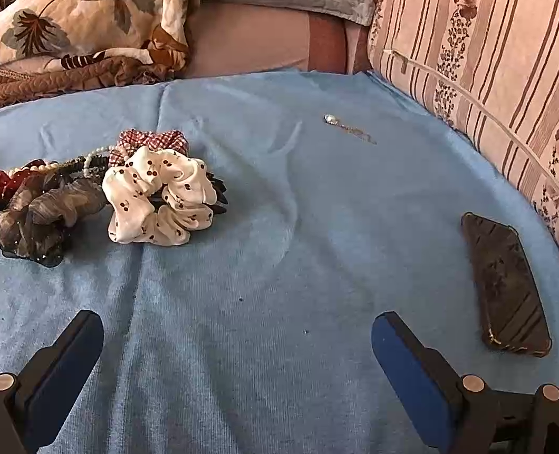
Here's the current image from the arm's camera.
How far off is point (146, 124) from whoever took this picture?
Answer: The depth is 391 mm.
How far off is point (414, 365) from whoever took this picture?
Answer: The depth is 81 mm.
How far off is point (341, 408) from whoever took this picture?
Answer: The depth is 168 mm.
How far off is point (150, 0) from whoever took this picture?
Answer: The depth is 441 mm.
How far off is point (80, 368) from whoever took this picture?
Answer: The depth is 79 mm.
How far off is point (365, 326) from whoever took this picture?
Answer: The depth is 211 mm.
